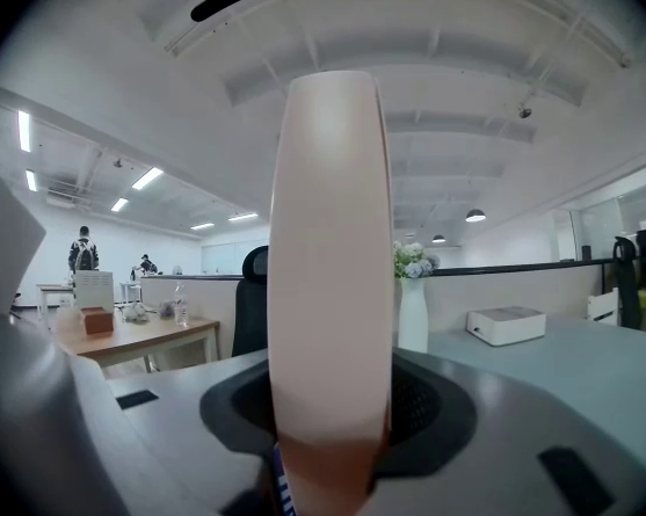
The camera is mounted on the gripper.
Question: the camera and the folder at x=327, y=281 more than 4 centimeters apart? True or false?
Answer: True.

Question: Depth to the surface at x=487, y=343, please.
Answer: Approximately 40.6 centimeters.

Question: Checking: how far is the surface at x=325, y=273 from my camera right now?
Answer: Approximately 7.0 centimeters.

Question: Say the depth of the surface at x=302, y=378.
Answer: Approximately 6.7 centimeters.

